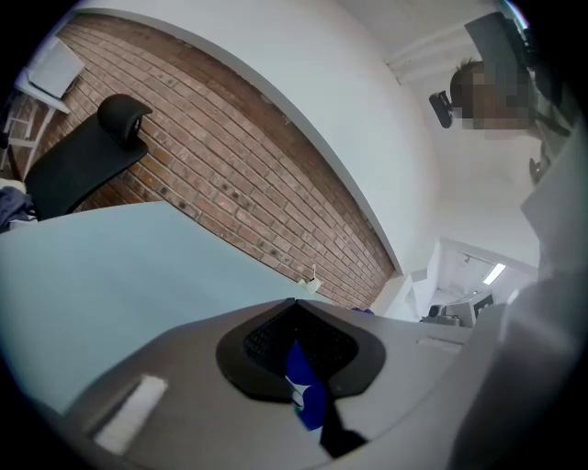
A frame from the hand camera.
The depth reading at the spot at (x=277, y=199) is 702 mm.
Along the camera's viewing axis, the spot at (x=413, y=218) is 1149 mm out.
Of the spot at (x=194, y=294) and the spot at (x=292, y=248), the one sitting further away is the spot at (x=292, y=248).
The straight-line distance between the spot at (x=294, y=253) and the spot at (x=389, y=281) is 1486 mm.
